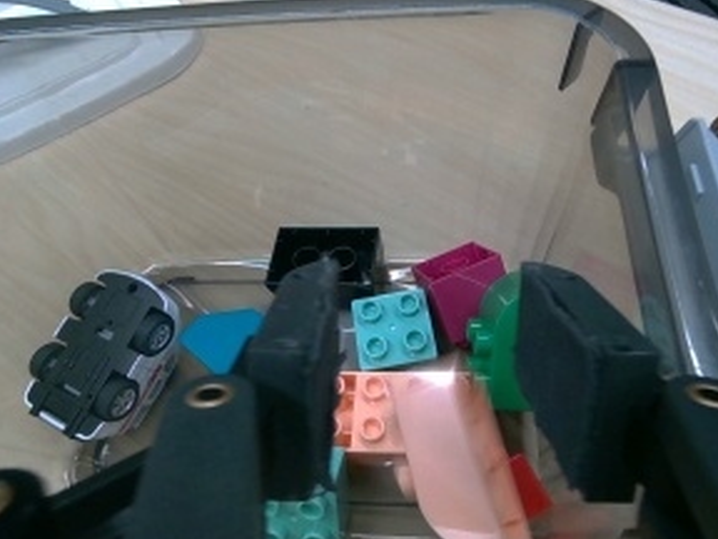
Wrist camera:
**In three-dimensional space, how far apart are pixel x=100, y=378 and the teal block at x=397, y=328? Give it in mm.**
118 mm

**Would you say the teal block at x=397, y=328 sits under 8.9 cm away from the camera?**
Nope

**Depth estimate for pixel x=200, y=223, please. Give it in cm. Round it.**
30 cm

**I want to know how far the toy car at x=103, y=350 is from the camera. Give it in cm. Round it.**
22 cm

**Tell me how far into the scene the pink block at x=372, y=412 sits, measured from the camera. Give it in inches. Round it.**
8 in

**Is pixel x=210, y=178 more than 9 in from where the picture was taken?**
Yep

